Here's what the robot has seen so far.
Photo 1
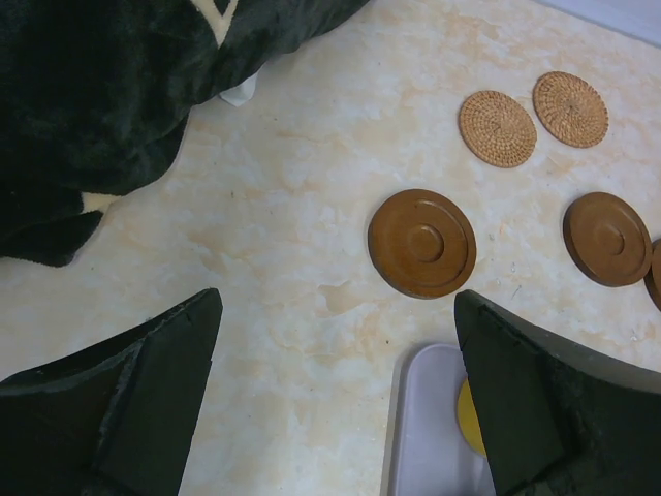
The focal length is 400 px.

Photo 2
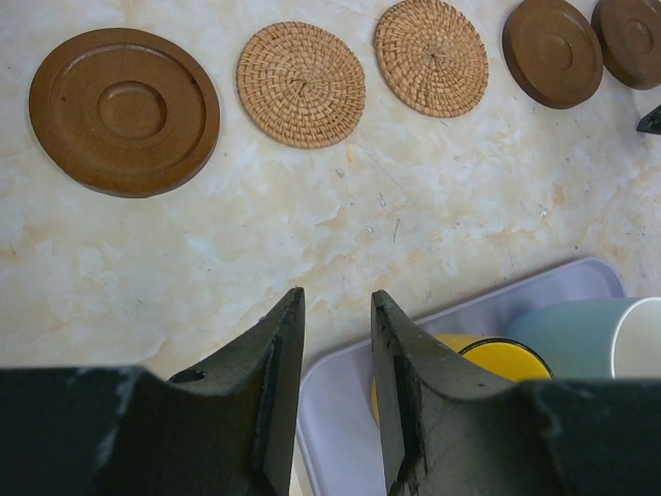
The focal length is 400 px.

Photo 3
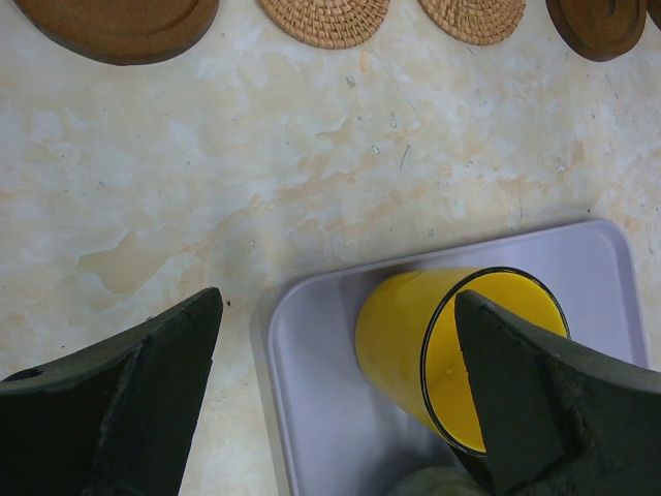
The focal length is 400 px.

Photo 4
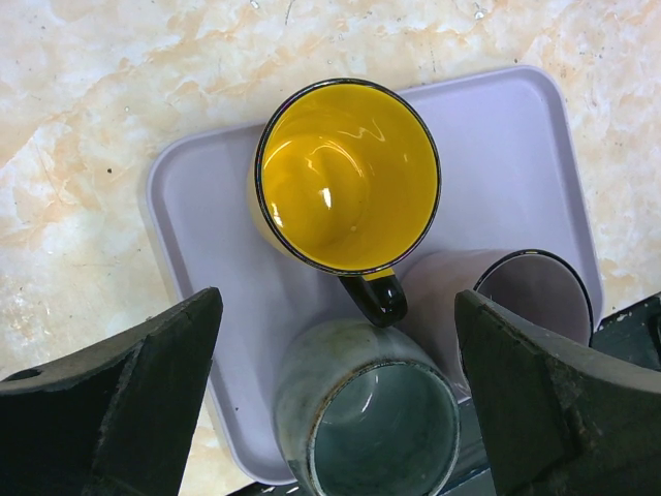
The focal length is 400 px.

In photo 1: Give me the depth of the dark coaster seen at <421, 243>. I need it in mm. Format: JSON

{"estimate_mm": 390}

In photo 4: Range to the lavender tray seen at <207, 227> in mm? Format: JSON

{"estimate_mm": 241}

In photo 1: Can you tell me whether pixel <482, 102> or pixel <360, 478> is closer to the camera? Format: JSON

{"estimate": "pixel <360, 478>"}

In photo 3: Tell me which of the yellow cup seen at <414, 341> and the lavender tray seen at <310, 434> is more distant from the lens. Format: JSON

{"estimate": "lavender tray"}

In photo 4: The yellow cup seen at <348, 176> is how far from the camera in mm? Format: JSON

{"estimate_mm": 259}

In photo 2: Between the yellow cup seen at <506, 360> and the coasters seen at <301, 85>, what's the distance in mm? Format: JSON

{"estimate_mm": 230}

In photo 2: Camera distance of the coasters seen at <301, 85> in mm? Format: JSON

{"estimate_mm": 294}

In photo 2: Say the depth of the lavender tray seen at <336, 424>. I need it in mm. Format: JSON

{"estimate_mm": 269}

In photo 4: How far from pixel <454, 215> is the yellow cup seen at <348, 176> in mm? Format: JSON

{"estimate_mm": 89}

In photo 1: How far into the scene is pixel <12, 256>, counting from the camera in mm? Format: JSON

{"estimate_mm": 273}

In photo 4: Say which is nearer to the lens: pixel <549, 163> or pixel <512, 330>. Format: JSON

{"estimate": "pixel <512, 330>"}

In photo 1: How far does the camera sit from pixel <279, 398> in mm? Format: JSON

{"estimate_mm": 327}

